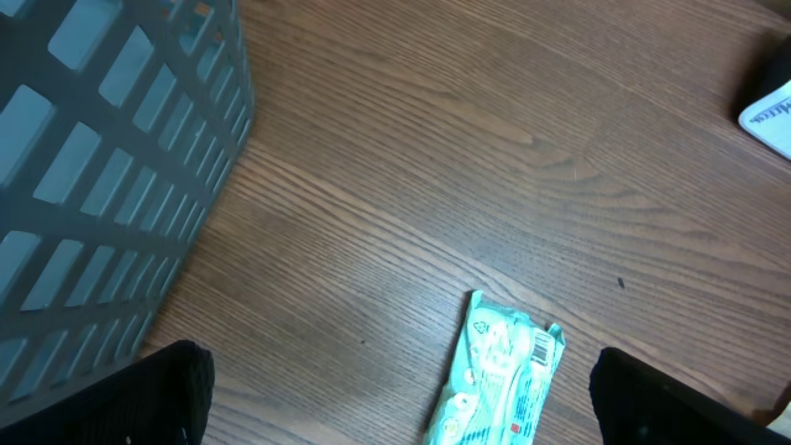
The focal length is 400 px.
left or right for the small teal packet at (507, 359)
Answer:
Right!
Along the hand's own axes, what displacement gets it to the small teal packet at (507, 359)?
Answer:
In the end effector's own frame, reaching the small teal packet at (507, 359) takes a move of 0.081 m to the right, 0.144 m down and 0.148 m forward.
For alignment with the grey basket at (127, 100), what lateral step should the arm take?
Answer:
0.095 m to the left to line up with the grey basket at (127, 100).
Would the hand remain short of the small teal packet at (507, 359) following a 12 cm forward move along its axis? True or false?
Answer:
true
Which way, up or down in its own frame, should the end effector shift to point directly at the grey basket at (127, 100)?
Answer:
To aim directly at the grey basket at (127, 100), the end effector must shift, in its own frame, up.
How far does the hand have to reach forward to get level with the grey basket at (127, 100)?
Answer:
0.075 m forward.
